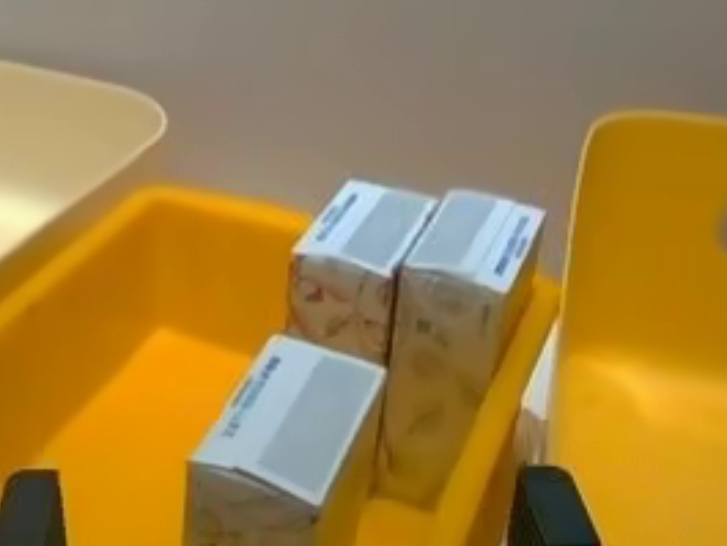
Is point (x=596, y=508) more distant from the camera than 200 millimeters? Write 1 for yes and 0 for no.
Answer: 1
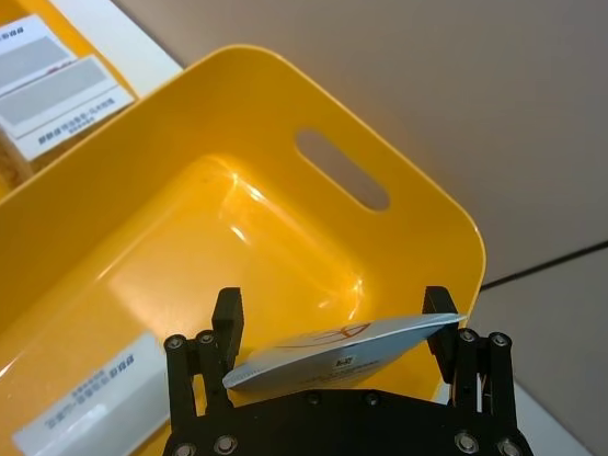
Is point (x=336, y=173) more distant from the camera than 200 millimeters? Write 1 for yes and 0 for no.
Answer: 1
